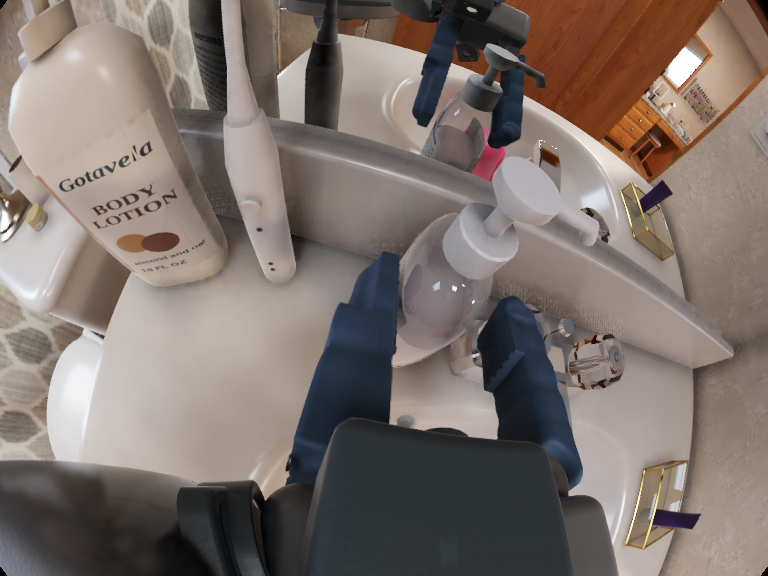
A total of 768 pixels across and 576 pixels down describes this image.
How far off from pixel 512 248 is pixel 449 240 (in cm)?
2.5

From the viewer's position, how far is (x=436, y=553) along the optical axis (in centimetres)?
1.9

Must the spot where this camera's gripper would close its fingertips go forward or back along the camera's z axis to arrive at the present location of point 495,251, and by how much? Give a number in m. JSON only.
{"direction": "back", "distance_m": 0.052}

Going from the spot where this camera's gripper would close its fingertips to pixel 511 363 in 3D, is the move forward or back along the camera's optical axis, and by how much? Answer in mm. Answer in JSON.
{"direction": "back", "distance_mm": 40}

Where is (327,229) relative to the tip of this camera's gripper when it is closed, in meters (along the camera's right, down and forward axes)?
(-0.051, -0.045, 0.079)

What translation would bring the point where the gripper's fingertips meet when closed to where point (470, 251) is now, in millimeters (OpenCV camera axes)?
(27, -10, -50)

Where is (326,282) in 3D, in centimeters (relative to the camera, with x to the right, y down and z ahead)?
(-4.9, -0.5, 24.1)

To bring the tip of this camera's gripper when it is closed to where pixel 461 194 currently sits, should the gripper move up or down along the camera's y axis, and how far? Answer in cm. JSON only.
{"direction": "up", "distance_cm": 5.5}

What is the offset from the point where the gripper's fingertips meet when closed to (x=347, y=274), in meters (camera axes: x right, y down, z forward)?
(-0.036, -0.009, 0.097)

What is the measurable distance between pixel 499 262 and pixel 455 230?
0.021m

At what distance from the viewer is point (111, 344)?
174 millimetres

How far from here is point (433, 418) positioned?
0.229m

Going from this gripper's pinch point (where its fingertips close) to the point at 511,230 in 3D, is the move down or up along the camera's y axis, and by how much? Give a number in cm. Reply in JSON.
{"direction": "up", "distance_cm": 2.0}

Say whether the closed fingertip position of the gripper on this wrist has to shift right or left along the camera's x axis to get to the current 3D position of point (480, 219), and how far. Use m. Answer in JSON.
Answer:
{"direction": "right", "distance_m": 0.033}

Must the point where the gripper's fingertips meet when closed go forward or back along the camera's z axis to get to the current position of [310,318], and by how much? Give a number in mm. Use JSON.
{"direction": "forward", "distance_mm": 76}

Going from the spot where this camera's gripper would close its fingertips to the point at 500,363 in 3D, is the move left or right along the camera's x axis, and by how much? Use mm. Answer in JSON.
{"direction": "right", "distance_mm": 47}

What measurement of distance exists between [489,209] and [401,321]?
6.8 centimetres

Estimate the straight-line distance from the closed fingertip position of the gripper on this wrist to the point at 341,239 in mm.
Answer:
104

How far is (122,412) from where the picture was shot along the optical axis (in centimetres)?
15.7

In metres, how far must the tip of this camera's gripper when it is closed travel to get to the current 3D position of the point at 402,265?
0.013
